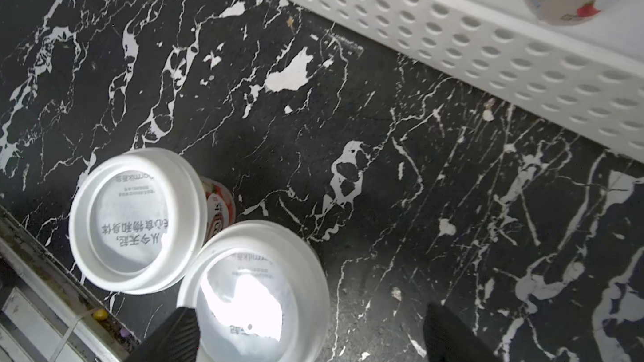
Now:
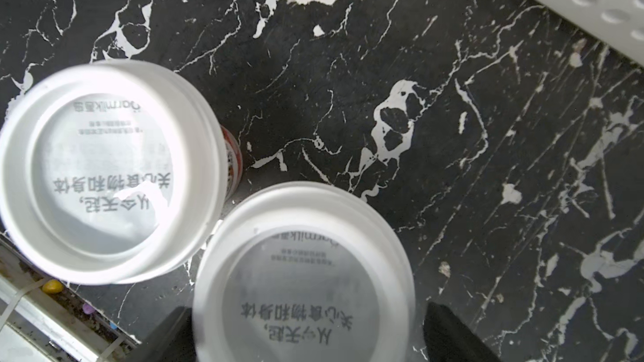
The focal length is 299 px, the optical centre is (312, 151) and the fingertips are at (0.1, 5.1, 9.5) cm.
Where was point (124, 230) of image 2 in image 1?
[141, 257]
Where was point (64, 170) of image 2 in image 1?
[108, 219]
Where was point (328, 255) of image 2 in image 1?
[269, 271]
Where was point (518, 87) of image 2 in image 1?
[443, 140]
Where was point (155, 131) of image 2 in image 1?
[162, 192]
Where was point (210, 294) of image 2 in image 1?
[187, 296]
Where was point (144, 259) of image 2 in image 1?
[149, 274]
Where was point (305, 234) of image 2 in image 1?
[253, 256]
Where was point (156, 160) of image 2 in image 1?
[163, 211]
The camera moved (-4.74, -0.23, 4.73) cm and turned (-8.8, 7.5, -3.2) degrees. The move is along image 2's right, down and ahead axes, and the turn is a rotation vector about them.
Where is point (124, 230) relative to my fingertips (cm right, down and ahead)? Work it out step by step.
In image 1: (141, 257)
Lens distortion: small
Without the rotation = (141, 257) rotated by (8.8, -7.5, 3.2) degrees = (88, 203)
Parallax in x = 88 − 124 = -36 px
Pixels from centre = 88 − 312 = -224 px
Depth = (focal length × move right − pixels from centre × move ahead) ÷ parallax = (299 × (-4.74) − (-224) × 4.73) ÷ (-36) = (-1417.26 − (-1059.52)) ÷ (-36) = -357.74 ÷ (-36) = 9.9 cm
Right of the camera = (x − centre x) × depth ÷ focal length = (124 − 312) × 9.9 ÷ 299 = -6.2 cm
Down from the camera = (y − centre y) × depth ÷ focal length = (230 − 151) × 9.9 ÷ 299 = 2.6 cm
From the fingertips = (right, down, depth) − fingertips = (-6.2, 2.6, 9.9) − (0.1, 5.1, 9.5) = (-6.3, -2.5, 0.4) cm
Would closing now pinch that exact spot? no
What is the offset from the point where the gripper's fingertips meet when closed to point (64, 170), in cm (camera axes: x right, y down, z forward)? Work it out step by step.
In image 1: (108, 219)
Lens distortion: small
Without the rotation = (108, 219) rotated by (8.8, -7.5, 3.2) degrees = (47, 163)
Parallax in x = 47 − 64 = -17 px
Pixels from centre = 47 − 312 = -265 px
Depth = (focal length × move right − pixels from centre × move ahead) ÷ parallax = (299 × (-4.74) − (-265) × 4.73) ÷ (-17) = (-1417.26 − (-1253.45)) ÷ (-17) = -163.81 ÷ (-17) = 9.6 cm
Right of the camera = (x − centre x) × depth ÷ focal length = (64 − 312) × 9.6 ÷ 299 = -8.0 cm
Down from the camera = (y − centre y) × depth ÷ focal length = (170 − 151) × 9.6 ÷ 299 = 0.6 cm
From the fingertips = (right, down, depth) − fingertips = (-8.0, 0.6, 9.6) − (0.1, 5.1, 9.5) = (-8.1, -4.5, 0.1) cm
Would closing now pinch that exact spot? no
